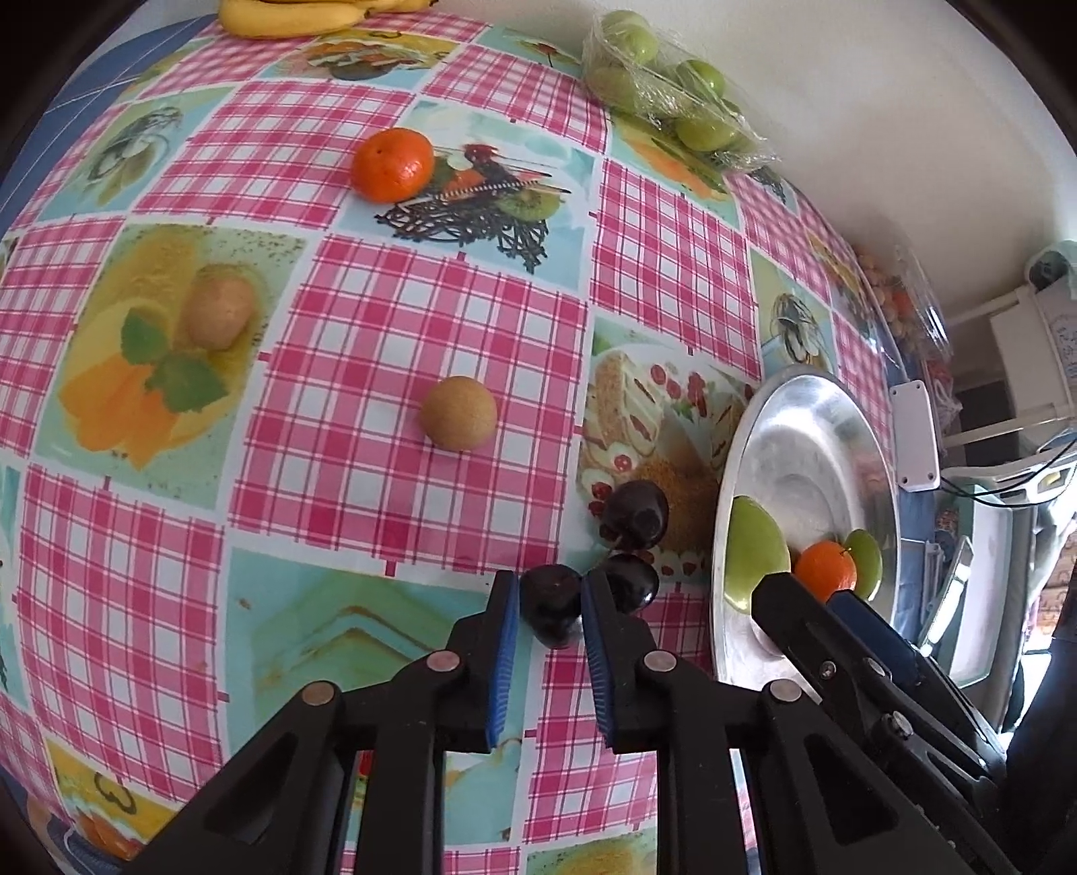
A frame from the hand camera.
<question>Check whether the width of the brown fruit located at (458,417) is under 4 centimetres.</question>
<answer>yep</answer>
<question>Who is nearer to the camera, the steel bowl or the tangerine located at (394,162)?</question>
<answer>tangerine</answer>
